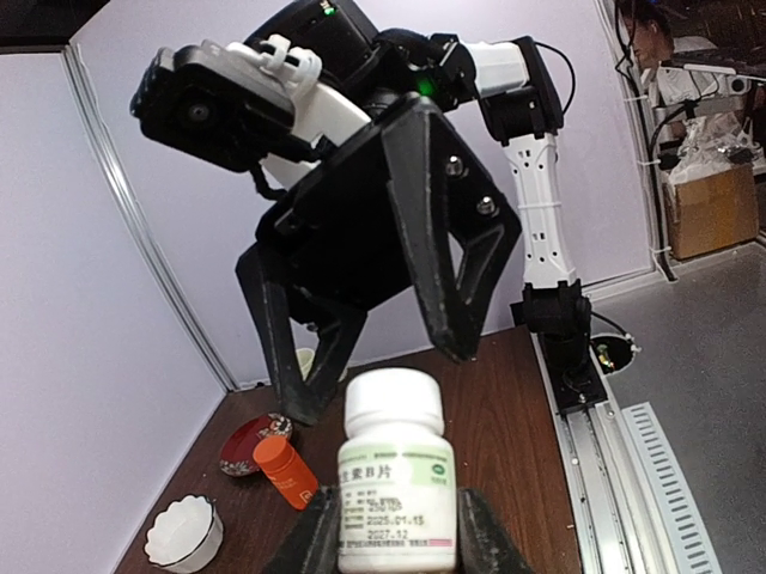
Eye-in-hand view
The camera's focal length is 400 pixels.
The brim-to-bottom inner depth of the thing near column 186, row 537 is 3.1 centimeters.
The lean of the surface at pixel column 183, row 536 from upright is 79 degrees.
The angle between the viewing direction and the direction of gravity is 70 degrees.
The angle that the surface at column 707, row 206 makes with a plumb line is 1 degree.
